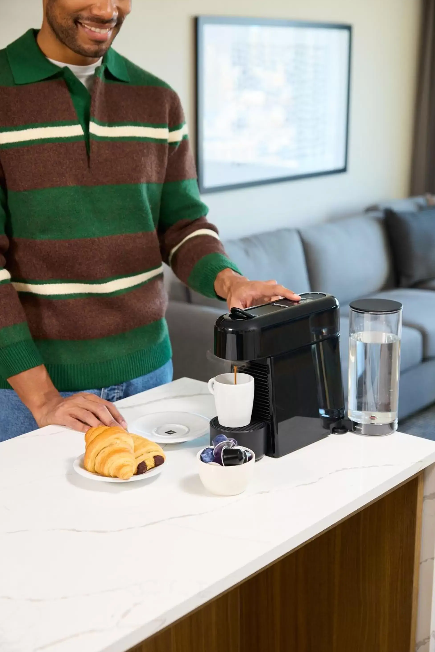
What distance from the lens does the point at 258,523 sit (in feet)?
3.66

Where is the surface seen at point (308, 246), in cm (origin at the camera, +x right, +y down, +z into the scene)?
(47, -41, 397)

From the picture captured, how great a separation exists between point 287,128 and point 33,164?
2.81m

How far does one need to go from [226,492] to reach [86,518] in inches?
8.6

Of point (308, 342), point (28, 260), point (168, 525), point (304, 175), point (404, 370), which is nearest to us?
point (168, 525)

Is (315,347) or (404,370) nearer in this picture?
(315,347)

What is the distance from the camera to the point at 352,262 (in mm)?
4144

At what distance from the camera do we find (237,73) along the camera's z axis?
3820 mm

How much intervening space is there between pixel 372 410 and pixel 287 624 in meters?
0.47

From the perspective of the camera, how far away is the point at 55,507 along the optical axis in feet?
3.84

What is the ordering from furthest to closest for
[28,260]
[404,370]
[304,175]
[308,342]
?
[304,175], [404,370], [28,260], [308,342]

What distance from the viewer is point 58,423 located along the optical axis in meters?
1.50

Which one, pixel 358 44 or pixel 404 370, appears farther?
pixel 358 44

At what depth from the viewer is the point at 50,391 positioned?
1.60 m

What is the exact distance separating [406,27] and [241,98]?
5.90 feet

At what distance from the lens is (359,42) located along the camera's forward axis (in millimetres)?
4609

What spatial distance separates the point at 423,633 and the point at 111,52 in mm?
1413

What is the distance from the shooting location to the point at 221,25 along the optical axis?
3660 mm

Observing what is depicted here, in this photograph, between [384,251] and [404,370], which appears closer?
[404,370]

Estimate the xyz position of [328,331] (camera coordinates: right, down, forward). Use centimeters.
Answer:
(21, 1, 143)

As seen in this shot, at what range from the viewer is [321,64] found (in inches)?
171

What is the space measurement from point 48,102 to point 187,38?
2085 millimetres

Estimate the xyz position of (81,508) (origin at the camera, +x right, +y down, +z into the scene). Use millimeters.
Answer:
(-208, 280, 1168)
